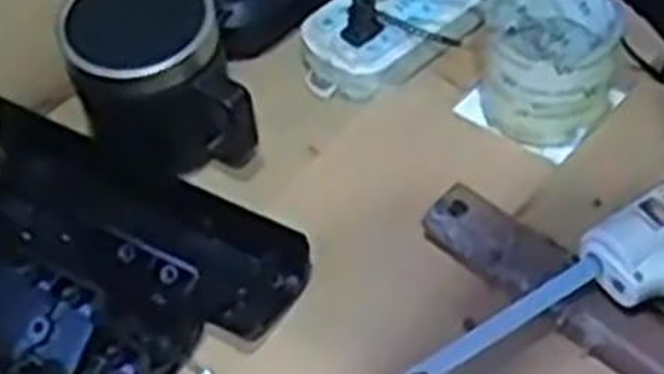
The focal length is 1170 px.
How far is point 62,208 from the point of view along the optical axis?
798mm

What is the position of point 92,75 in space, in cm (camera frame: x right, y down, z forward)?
(-14.5, -6.7, 72.0)

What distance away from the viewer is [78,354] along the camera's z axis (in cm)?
62.9

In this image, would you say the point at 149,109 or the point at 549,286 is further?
the point at 149,109

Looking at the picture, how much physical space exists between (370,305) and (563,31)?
0.245 m

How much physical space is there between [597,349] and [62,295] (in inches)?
11.76

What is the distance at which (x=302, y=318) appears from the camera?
0.704 meters

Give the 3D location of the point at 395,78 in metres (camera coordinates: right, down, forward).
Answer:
(0.044, -0.075, 0.811)

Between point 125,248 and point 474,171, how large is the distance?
0.792ft

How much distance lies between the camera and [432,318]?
2.287ft

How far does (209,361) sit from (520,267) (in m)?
0.190

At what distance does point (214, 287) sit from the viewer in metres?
0.719

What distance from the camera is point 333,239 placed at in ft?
2.448

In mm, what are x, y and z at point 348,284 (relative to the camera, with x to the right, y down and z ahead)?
(10, 60, 720)

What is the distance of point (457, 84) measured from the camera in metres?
0.838

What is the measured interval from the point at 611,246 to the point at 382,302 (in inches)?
5.71

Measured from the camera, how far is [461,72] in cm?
84.4

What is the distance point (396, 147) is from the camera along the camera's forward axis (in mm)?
797

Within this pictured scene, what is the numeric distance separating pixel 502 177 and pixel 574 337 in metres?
0.144
